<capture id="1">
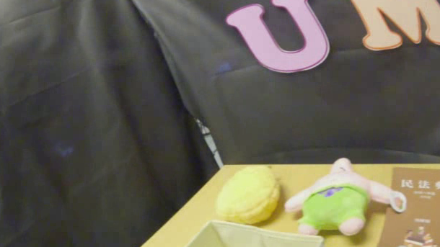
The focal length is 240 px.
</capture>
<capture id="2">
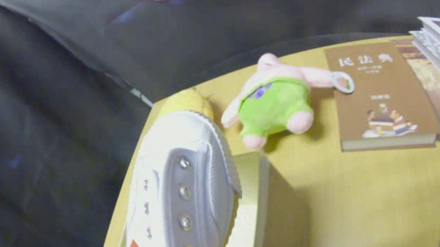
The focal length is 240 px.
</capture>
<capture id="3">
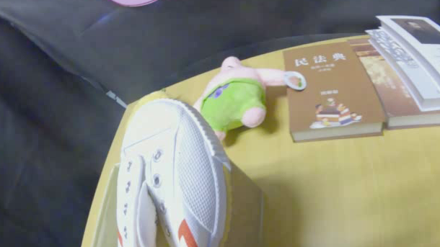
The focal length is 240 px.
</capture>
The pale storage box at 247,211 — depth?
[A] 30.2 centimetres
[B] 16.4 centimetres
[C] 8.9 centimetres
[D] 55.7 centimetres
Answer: A
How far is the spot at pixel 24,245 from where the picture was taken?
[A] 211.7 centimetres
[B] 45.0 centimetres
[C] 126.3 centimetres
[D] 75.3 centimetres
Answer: B
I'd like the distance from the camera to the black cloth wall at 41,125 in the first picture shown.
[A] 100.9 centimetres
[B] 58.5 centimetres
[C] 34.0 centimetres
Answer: B
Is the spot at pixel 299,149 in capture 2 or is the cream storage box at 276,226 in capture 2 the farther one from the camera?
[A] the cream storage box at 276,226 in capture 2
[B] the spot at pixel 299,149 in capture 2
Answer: B
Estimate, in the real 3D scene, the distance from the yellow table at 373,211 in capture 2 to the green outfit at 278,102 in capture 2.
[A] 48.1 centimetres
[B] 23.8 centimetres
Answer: B
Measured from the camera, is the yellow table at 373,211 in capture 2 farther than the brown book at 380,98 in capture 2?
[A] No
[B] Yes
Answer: A
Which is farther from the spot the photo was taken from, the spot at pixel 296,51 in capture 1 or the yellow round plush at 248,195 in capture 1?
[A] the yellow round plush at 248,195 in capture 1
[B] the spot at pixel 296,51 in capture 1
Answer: B
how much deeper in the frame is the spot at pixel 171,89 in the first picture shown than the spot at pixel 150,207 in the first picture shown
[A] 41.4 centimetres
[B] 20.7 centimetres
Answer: B
